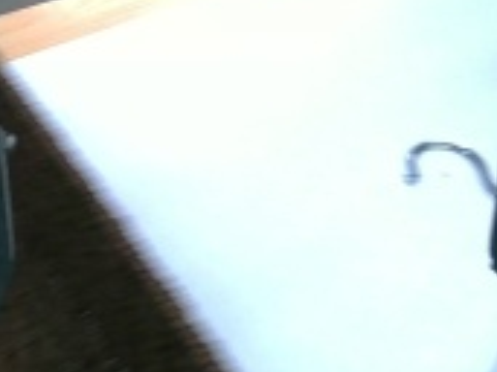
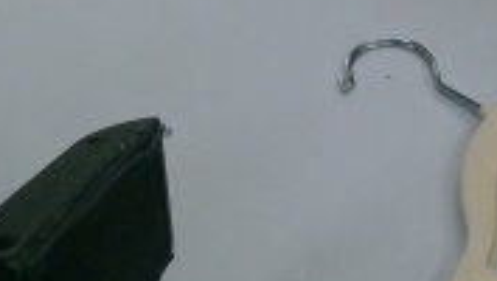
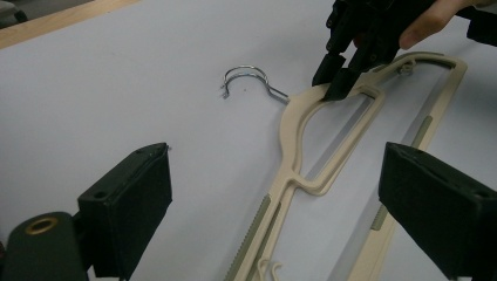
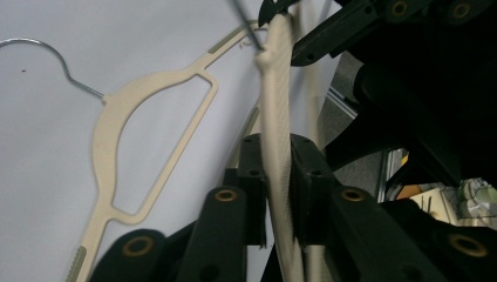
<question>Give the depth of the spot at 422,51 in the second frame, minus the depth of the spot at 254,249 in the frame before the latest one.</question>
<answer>13.9 cm.</answer>
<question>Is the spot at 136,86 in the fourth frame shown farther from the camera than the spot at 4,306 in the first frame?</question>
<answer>No.</answer>
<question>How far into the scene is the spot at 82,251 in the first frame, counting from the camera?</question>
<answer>24.5 cm.</answer>
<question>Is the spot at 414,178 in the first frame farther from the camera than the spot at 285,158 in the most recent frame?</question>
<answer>Yes.</answer>
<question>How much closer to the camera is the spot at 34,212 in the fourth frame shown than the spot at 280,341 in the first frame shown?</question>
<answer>15.6 cm.</answer>
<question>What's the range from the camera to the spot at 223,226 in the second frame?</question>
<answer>25.8 cm.</answer>
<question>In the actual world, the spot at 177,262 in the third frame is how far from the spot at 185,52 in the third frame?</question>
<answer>24.6 cm.</answer>
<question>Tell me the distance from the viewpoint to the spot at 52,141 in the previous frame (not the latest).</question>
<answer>22.7 cm.</answer>
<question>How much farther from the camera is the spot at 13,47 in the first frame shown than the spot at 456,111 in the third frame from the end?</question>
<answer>20.2 cm.</answer>
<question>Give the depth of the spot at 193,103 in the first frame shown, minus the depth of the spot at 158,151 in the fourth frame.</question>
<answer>22.4 cm.</answer>
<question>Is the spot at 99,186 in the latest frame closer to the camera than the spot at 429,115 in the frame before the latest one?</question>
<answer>Yes.</answer>
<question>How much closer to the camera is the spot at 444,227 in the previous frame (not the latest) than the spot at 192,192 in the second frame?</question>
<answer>20.4 cm.</answer>
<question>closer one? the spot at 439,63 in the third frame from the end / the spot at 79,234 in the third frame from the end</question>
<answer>The spot at 79,234 in the third frame from the end.</answer>
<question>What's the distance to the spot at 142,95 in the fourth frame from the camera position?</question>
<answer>22.0 cm.</answer>
